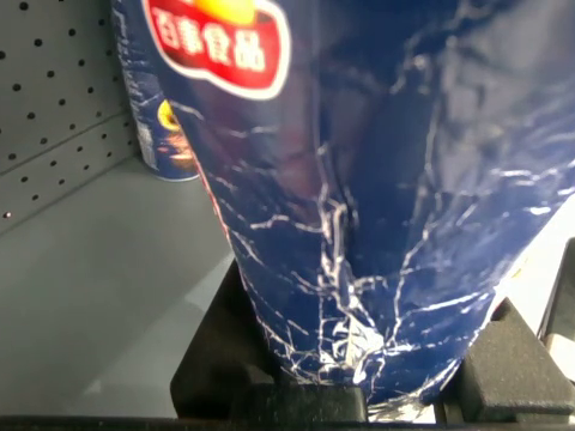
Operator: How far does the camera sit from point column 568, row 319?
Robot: 44.0 cm
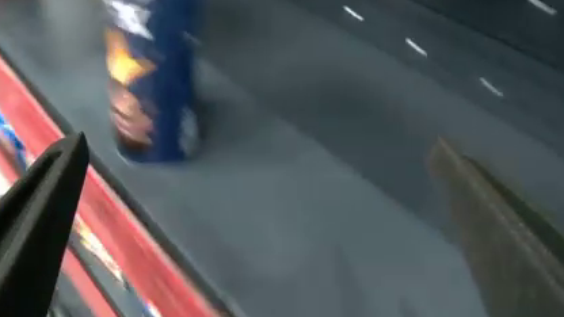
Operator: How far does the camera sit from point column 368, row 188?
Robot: 34.4 cm
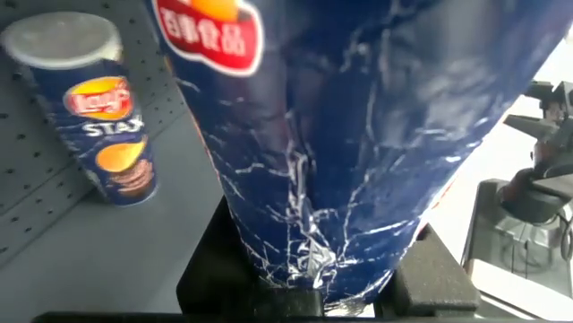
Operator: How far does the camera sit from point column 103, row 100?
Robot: 25.0 cm
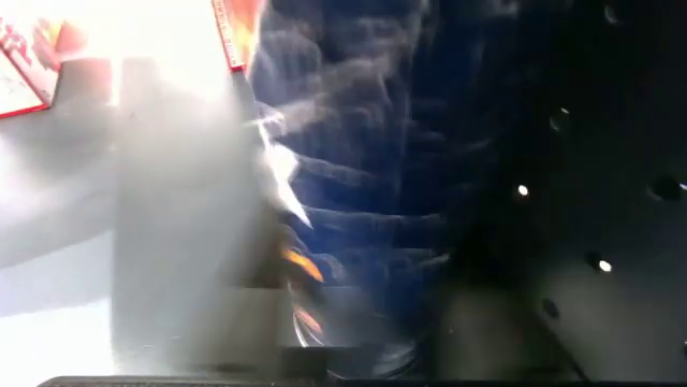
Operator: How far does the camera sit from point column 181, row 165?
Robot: 26.2 cm
